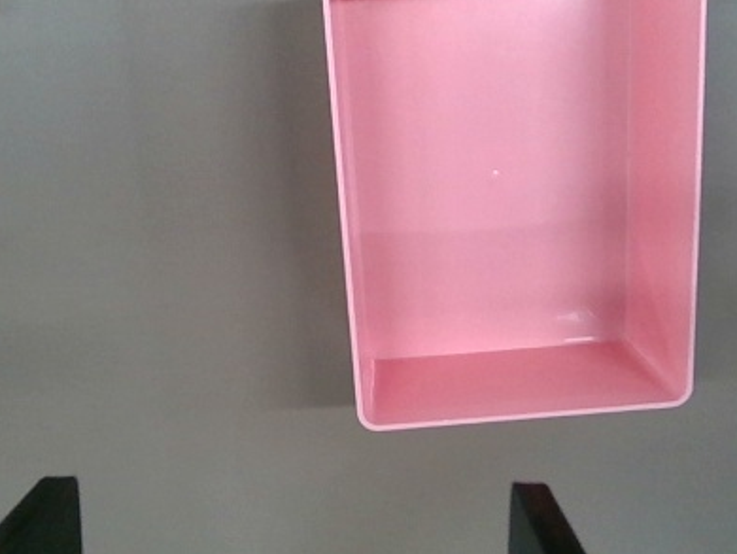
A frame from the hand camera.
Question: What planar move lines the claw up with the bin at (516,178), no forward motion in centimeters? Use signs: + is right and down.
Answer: +14.6, -5.2

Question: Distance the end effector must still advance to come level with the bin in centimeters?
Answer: 42.2

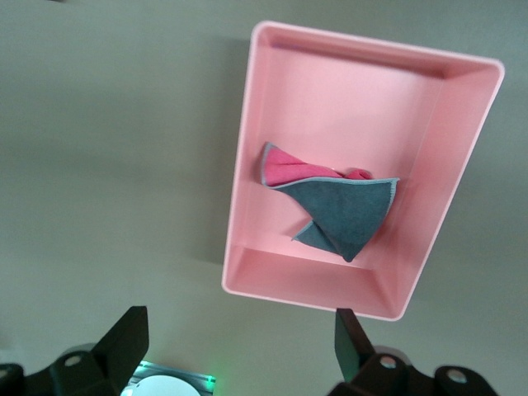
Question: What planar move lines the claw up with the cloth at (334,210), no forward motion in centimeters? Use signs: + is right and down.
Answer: +10.8, -1.2

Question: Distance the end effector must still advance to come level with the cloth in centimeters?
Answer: 27.8

